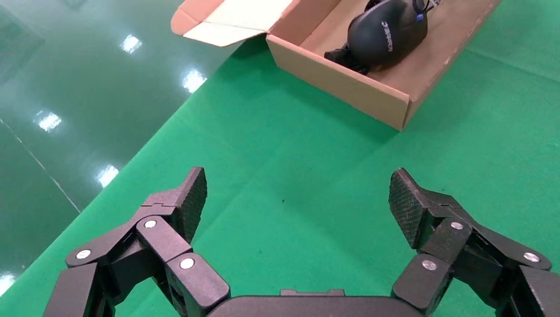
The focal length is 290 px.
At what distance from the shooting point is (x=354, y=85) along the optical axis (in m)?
0.30

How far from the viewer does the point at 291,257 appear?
0.29 meters

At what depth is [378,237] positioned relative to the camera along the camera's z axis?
28.1 cm

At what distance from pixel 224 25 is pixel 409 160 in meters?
0.33

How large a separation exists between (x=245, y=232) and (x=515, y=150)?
0.939 ft

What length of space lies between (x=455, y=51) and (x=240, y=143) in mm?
264

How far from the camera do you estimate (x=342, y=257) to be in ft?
0.93

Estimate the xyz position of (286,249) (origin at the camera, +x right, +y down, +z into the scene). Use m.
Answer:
(0.006, 0.091, 0.297)

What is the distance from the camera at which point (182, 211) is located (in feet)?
0.39

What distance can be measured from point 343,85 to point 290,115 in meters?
0.08

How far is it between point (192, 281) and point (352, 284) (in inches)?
9.03

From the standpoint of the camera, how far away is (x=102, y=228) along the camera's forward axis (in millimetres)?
361

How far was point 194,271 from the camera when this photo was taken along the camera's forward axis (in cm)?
8.2

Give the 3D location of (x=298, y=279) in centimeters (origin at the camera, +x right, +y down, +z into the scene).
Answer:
(1.7, 11.7, 28.4)

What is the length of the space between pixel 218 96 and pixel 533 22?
38.7cm

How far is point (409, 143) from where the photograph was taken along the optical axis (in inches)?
12.15

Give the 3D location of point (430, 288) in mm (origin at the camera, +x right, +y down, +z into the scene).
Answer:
(39, 33, 74)

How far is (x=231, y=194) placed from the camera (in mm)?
335
